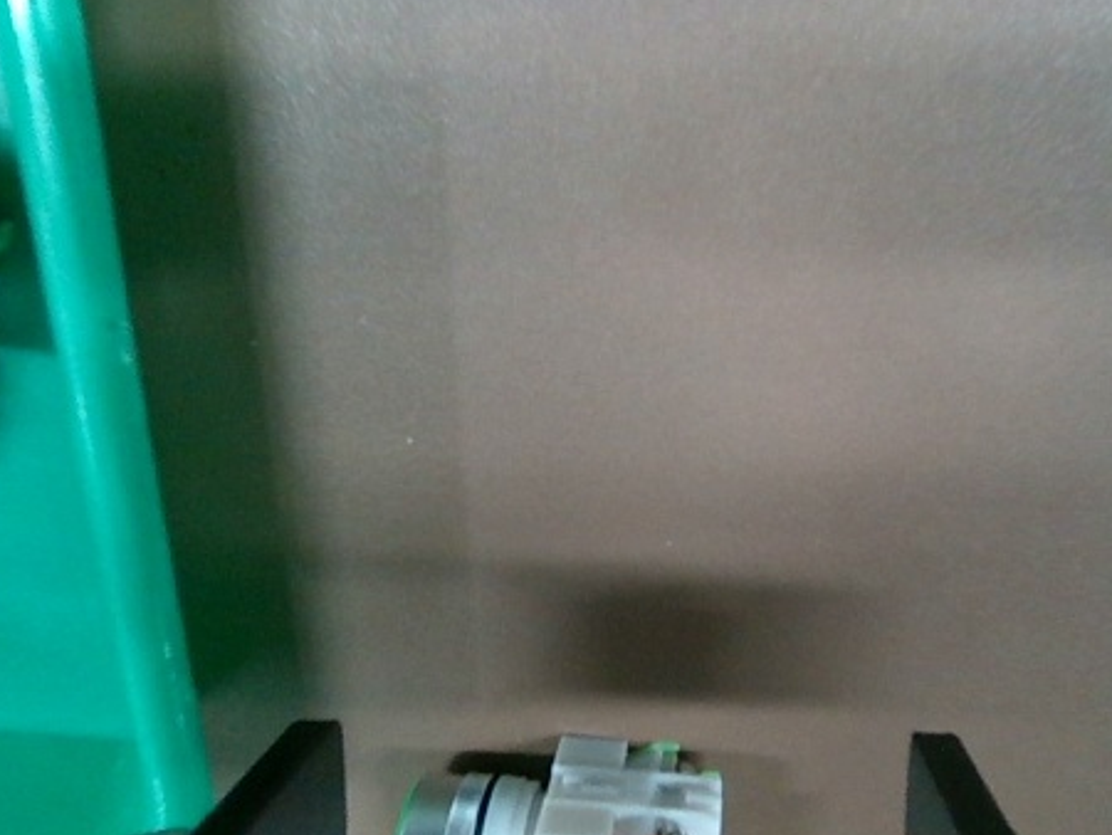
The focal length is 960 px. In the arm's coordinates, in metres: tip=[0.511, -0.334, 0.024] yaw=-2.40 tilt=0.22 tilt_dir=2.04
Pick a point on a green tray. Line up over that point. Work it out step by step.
Green tray: pixel (45, 730)
Spot straight below the gripper: (643, 695)
Gap right in the image ~ -0.129 m
Gap up in the image ~ -0.012 m
Image right, in the arm's axes = (cos(yaw), sin(yaw)) = (cos(-2.40), sin(-2.40)) = (-0.737, -0.675)
Image up, in the arm's axes = (-sin(yaw), cos(yaw)) = (0.675, -0.737)
Move = gap right * image right + gap up * image up = -0.129 * (-0.737, -0.675) + (-0.012) * (0.675, -0.737) = (0.087, 0.096) m
Target = tip + move = (0.511, -0.334) + (0.087, 0.096) = (0.598, -0.238) m
Distance to move = sqrt(0.087**2 + 0.096**2) = 0.130 m
Lined up before moving (within 0.02 m)? 0.130 >= 0.02, so no
